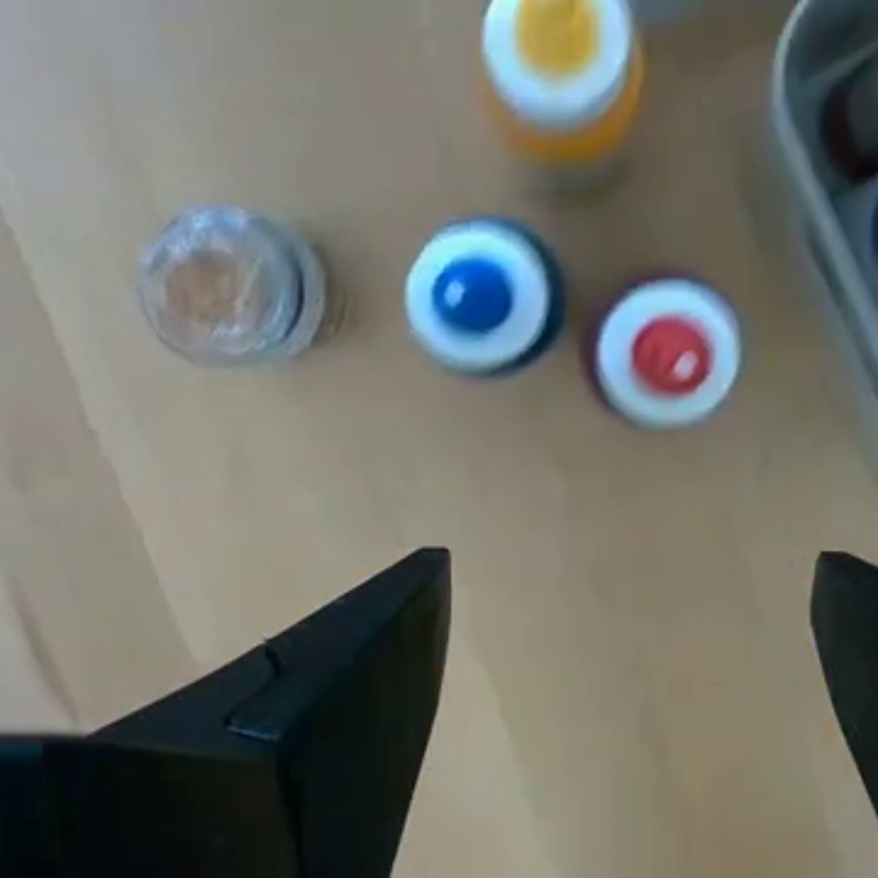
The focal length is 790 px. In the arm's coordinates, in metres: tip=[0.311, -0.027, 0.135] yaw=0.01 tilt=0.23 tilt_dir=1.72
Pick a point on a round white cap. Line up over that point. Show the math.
Round white cap: pixel (671, 401)
Going straight down, the gripper lands at: (604, 451)
Error right in the picture ≈ 0.010 m
Error up in the picture ≈ 0.023 m
Picture right, in the arm's axes = (cos(yaw), sin(yaw)) = (cos(0.01), sin(0.01)) = (1.000, 0.010)
Picture up, in the arm's axes = (-sin(yaw), cos(yaw)) = (-0.010, 1.000)
Move = error right · picture right + error up · picture up = 0.010 · (1.000, 0.010) + 0.023 · (-0.010, 1.000) = (0.010, 0.023) m
Goal = tip + move = (0.311, -0.027) + (0.010, 0.023) = (0.321, -0.004) m
Distance to move = √(0.010² + 0.023²) = 0.025 m
Already lined up (within 0.02 m)? 0.025 ≥ 0.02, so no
